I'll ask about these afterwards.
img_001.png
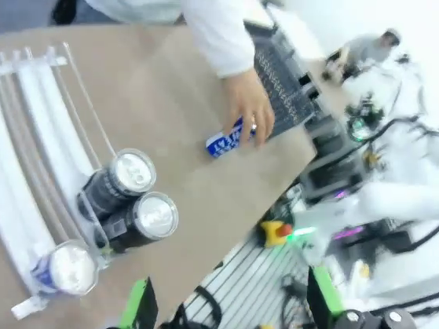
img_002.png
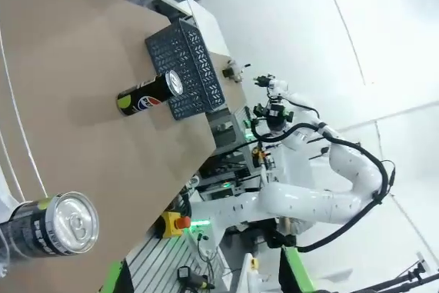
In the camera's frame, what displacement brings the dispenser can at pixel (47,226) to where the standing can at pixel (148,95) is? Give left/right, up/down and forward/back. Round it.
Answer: 2 cm right, 22 cm up, 36 cm forward
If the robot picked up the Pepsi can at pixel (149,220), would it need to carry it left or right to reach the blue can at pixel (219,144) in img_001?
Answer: Right
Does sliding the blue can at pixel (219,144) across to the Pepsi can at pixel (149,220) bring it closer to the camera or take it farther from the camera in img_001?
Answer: Closer
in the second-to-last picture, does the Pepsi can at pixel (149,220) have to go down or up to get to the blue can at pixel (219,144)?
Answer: Up
